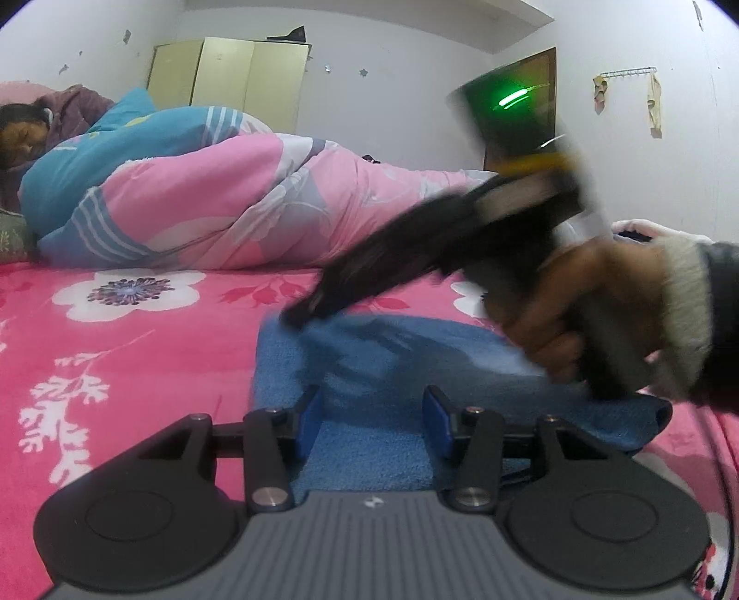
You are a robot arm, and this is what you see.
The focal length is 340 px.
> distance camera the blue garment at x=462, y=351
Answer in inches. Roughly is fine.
9 in
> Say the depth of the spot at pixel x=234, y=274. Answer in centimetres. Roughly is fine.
54 cm
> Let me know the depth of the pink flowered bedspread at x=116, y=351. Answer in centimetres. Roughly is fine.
25 cm
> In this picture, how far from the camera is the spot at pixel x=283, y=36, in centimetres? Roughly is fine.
159 cm
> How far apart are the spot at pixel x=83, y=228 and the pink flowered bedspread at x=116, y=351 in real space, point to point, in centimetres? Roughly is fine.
34 cm
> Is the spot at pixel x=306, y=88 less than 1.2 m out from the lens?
no
